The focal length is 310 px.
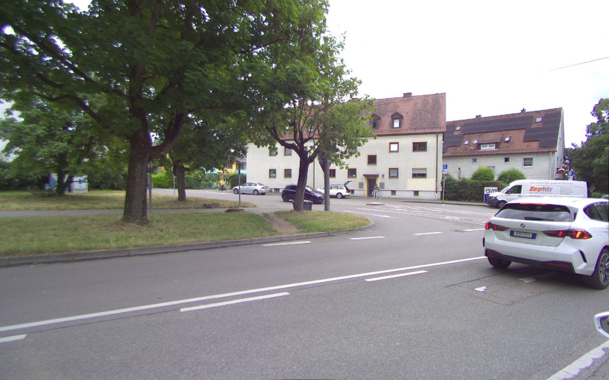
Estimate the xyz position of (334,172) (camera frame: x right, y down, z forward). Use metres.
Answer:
(3.35, -2.26, 37.65)

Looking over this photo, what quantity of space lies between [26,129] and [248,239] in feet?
56.5

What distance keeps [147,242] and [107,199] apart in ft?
46.4

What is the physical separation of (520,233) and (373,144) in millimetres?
31262

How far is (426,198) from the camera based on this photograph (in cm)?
3162

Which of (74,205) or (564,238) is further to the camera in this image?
(74,205)

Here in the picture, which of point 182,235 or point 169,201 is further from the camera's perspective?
point 169,201

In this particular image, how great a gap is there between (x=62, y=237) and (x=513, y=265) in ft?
32.7

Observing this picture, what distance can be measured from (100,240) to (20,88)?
21.1 ft

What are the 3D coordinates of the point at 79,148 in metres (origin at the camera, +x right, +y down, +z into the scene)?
(-15.71, -2.90, 21.55)

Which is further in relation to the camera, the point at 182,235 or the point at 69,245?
the point at 182,235

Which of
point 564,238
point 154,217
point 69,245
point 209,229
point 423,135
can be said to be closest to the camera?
point 564,238

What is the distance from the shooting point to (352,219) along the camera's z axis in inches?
500

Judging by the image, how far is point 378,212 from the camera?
18.6 metres

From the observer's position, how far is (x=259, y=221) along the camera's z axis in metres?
11.3

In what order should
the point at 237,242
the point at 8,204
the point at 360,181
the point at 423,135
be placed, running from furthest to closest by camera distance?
1. the point at 360,181
2. the point at 423,135
3. the point at 8,204
4. the point at 237,242

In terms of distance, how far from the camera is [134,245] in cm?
721

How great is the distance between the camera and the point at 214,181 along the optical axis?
65815 millimetres

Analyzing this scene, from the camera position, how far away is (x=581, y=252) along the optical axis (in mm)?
4842

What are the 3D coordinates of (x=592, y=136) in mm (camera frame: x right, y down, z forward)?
(35431, -6591, 38727)

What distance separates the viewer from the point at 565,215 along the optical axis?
4.93 m

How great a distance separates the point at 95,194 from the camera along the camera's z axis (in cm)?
2137

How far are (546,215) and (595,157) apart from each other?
4464 cm
